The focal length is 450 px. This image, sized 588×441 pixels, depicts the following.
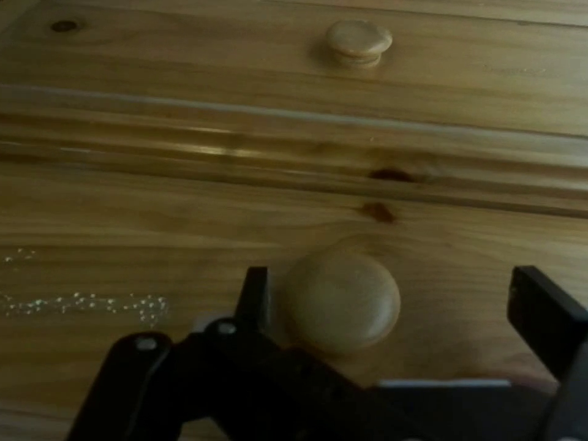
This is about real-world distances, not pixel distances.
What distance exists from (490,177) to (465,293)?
2.89 inches

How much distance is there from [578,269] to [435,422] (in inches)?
6.05

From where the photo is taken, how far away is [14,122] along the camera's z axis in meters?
0.250

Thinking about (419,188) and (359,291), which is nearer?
(359,291)

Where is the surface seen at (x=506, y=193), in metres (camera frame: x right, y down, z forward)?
(0.110, -0.014, 0.229)

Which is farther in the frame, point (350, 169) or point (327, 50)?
point (327, 50)

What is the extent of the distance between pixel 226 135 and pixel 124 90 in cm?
8.8

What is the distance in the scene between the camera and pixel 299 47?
32.5 cm

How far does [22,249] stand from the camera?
20.3cm

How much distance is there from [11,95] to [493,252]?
285 millimetres

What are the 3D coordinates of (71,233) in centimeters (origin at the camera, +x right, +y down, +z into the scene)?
(-10.2, 0.6, 20.9)

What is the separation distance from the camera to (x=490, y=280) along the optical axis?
0.193m

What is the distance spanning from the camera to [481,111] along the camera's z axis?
0.275 metres

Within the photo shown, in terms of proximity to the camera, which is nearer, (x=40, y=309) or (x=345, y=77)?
(x=40, y=309)

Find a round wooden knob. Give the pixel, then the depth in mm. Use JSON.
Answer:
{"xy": [348, 301], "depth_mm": 167}

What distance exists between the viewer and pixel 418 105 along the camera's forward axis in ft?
0.908

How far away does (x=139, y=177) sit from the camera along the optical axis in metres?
0.236

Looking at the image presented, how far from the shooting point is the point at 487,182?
0.229 meters
